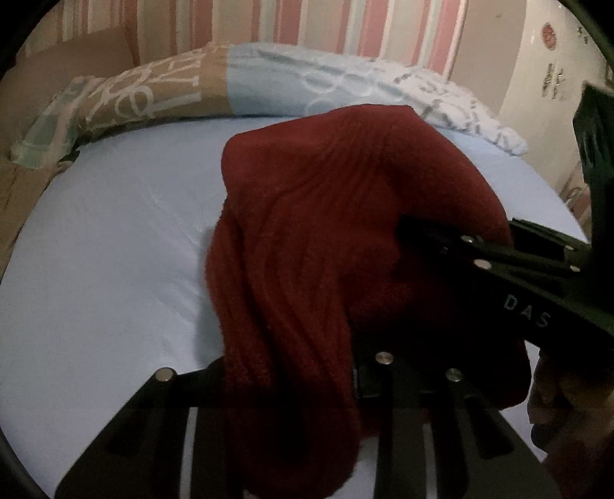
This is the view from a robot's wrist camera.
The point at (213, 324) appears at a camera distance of 20.8 centimeters.
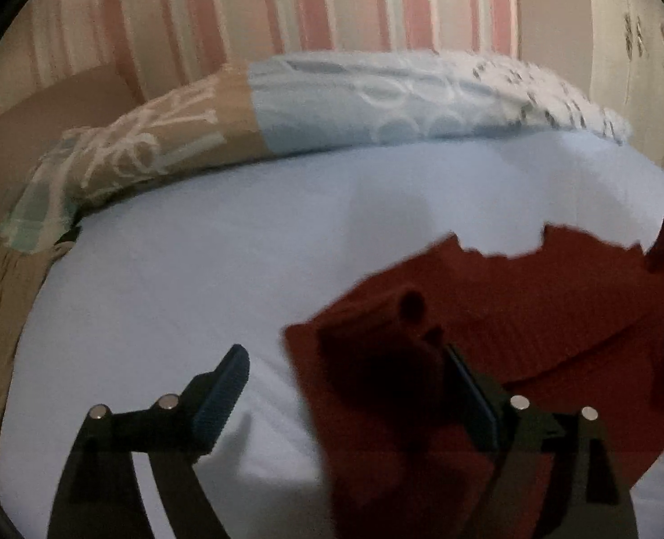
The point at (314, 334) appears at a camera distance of 20.9 centimeters.
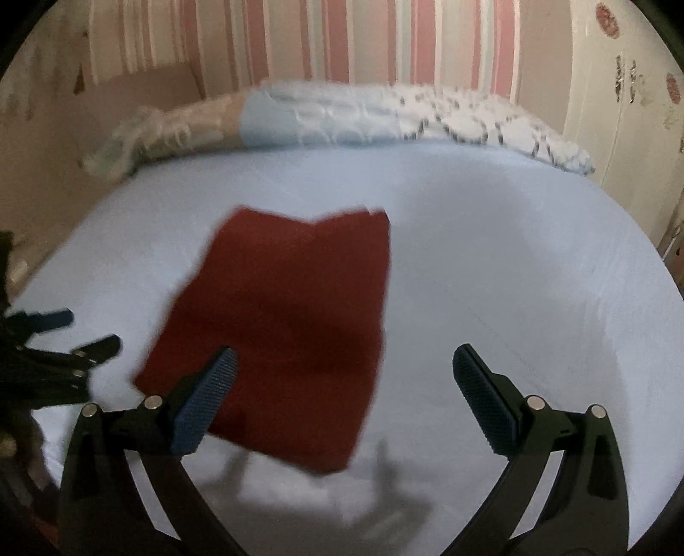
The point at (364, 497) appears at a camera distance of 14.9 centimeters.
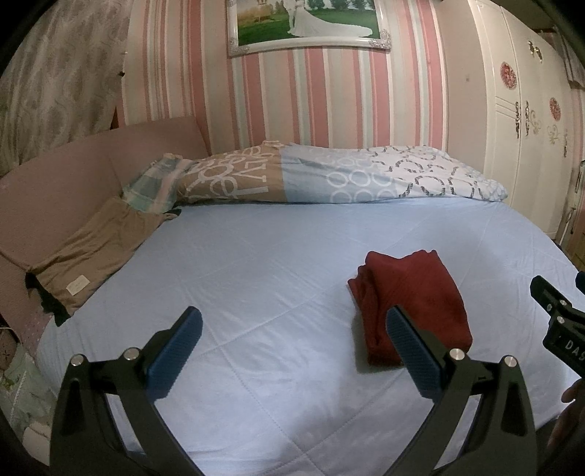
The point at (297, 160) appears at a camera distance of 103.2 centimeters.
